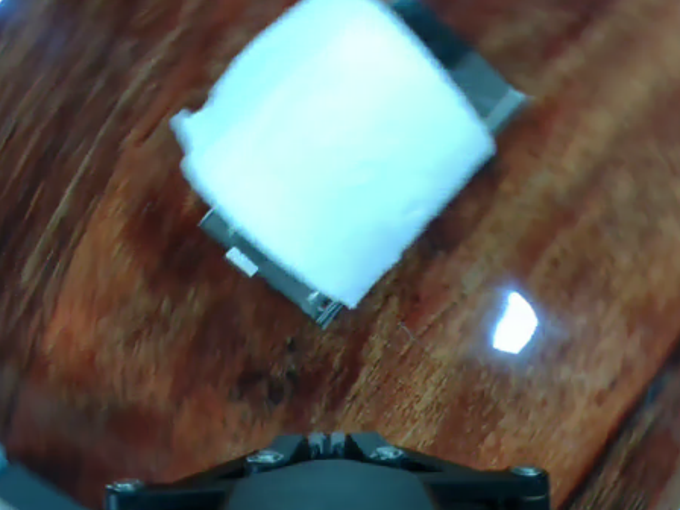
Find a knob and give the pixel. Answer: not in the image
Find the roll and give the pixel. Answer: 334,138
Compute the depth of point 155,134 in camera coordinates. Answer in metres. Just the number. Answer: 0.428
